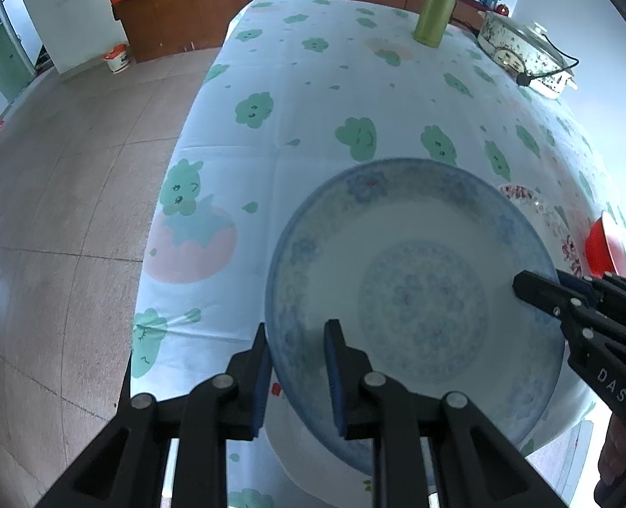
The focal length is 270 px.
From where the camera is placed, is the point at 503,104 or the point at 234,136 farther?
the point at 503,104

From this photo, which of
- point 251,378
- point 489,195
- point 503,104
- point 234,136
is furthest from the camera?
point 503,104

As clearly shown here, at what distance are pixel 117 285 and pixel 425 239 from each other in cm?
128.0

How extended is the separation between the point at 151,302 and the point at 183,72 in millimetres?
2231

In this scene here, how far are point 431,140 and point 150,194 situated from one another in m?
1.32

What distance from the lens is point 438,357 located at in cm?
13.1

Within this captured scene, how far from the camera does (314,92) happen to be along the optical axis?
0.29 m

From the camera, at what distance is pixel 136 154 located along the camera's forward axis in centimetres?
126.2

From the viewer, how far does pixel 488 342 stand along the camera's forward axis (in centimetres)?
13.5

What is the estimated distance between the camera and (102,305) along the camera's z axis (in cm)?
94.9

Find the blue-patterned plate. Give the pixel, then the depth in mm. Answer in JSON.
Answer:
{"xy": [414, 308], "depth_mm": 140}

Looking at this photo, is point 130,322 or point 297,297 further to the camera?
point 130,322

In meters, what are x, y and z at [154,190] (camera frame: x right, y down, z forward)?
(-0.801, -0.332, 1.178)

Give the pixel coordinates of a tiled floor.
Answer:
(65,180)

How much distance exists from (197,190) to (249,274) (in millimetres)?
97

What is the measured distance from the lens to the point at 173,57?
5.620 feet

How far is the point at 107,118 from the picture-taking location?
1398 millimetres

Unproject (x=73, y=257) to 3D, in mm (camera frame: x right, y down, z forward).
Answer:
(-1268, 10, 1015)

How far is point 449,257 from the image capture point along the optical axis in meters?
0.15
